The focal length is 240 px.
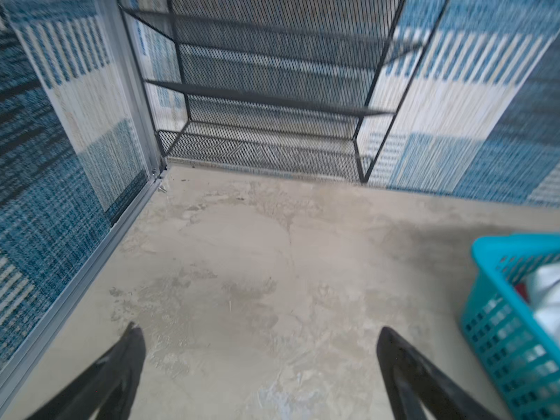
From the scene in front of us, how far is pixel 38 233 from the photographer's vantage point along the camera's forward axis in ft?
0.91

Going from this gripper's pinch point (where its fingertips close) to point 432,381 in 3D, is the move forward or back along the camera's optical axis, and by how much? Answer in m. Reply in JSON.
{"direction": "back", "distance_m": 0.019}

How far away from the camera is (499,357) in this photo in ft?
0.86

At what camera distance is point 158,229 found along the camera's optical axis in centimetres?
36.2

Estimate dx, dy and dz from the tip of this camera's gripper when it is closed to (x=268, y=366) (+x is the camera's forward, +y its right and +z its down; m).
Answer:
(0.159, -0.004, 0.107)

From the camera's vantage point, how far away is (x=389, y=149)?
1.554 ft

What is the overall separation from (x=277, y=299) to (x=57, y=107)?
37.0 cm

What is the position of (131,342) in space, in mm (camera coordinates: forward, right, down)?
(78, -52, 43)

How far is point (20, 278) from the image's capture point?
0.26 m

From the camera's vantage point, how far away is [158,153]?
0.48 m

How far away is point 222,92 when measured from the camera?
1.256 feet

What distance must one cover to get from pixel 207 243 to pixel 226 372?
16.4 centimetres

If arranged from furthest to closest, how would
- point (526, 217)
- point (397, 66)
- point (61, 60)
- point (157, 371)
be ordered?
point (526, 217) → point (397, 66) → point (61, 60) → point (157, 371)

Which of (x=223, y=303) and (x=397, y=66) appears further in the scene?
(x=397, y=66)

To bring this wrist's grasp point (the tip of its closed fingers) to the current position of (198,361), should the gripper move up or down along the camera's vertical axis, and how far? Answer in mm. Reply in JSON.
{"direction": "down", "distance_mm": 102}

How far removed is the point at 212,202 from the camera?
0.42m

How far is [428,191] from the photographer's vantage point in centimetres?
52.4

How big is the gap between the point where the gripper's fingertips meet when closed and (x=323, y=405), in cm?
20.0

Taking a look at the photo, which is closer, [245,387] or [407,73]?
[245,387]

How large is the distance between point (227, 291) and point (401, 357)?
0.819ft

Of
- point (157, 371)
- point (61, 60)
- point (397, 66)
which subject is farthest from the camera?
point (397, 66)

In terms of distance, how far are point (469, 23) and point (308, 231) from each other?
0.36 meters

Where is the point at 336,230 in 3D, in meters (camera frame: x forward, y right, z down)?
(0.402, 0.092, 0.030)

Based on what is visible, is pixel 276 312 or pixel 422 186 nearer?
pixel 276 312

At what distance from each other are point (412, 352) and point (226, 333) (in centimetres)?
23.3

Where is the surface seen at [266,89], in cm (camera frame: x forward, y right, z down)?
(40.7, -2.5, -19.9)

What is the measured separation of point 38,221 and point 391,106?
55.6 centimetres
